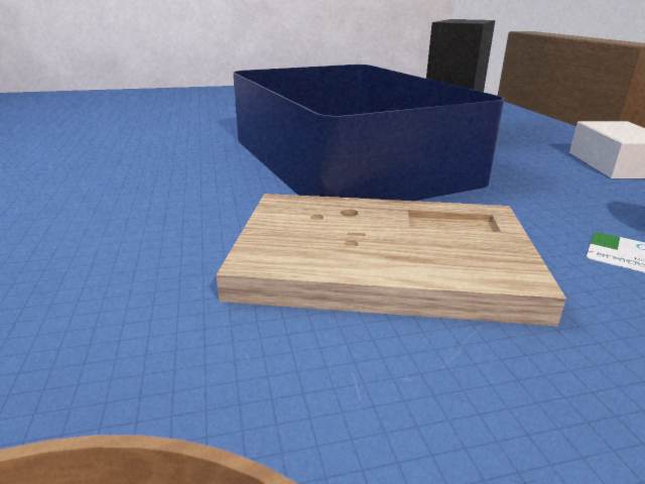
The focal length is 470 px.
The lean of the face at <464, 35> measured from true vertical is 0 deg.
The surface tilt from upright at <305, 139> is 0 deg.
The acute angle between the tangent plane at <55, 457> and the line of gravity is 1 deg.
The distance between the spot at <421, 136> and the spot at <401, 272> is 178 millimetres.
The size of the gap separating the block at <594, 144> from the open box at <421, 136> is 140 millimetres.
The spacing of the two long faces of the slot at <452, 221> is 31 millimetres.
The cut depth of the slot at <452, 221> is 6 millimetres.
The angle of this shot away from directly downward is 62 deg.
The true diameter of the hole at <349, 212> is 15 millimetres.
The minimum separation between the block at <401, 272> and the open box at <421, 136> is 7 millimetres.
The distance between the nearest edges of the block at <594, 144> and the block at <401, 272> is 202 millimetres.
